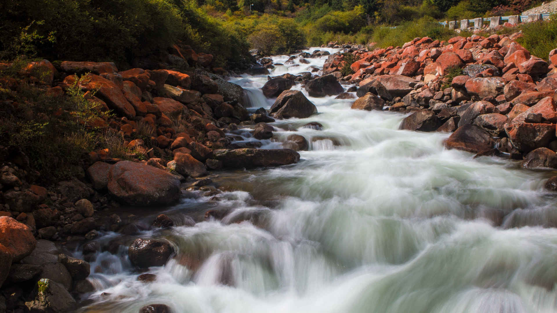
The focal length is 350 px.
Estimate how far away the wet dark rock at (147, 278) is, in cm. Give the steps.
Opposite edges: (137, 277), (156, 277)
Physical size ≈ 27.0 cm
Size in pixels = 156 - 137 = 19 px
Depth = focal length × physical size / size in pixels = 350 × 27.0 / 19 = 497.4 cm
